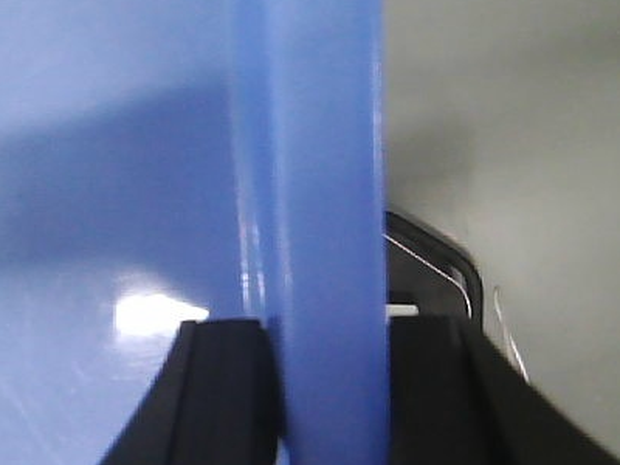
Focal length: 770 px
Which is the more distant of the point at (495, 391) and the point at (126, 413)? The point at (126, 413)
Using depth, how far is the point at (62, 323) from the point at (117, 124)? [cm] Approx. 4.0 centimetres
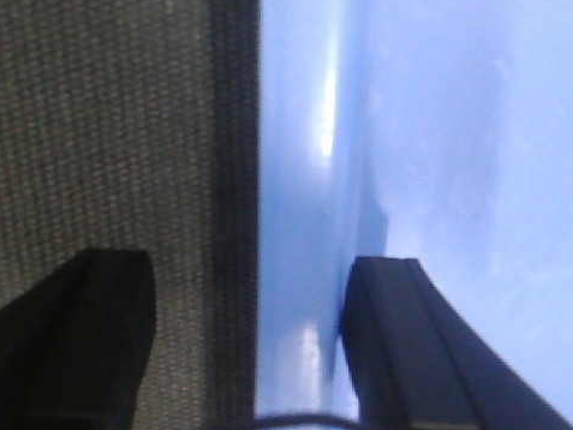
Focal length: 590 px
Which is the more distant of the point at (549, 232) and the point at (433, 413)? The point at (549, 232)
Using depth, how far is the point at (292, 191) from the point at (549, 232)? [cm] Approx. 6.7 centimetres
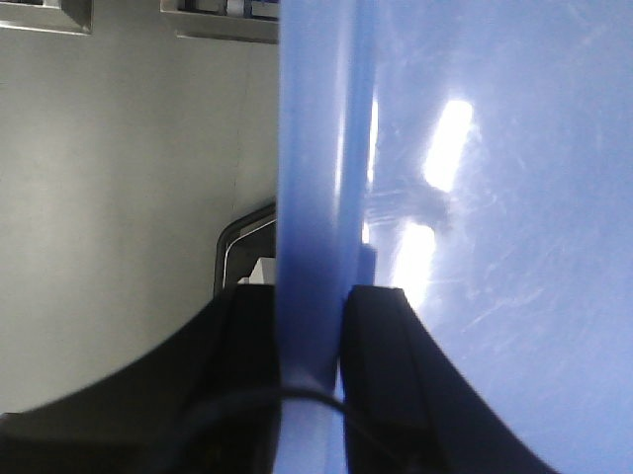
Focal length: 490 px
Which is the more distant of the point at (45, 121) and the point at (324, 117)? The point at (45, 121)
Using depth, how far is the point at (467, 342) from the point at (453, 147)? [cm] Approx. 6.8 centimetres
